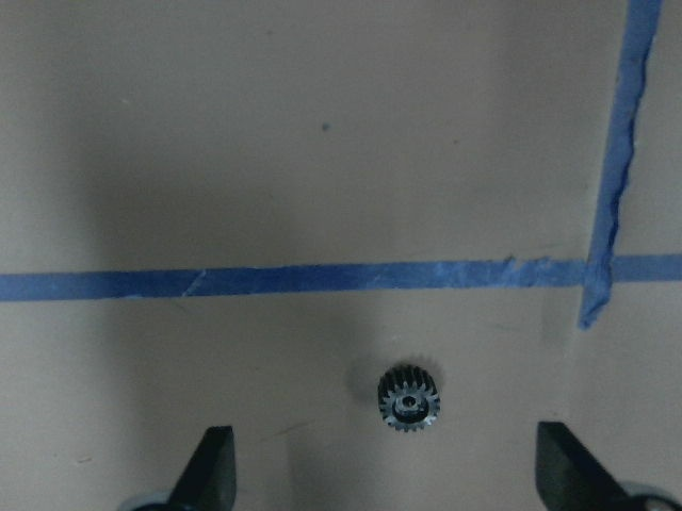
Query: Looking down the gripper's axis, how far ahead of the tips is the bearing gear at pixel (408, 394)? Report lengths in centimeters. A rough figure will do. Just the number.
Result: 2
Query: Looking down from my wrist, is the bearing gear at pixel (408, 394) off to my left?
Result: Nope
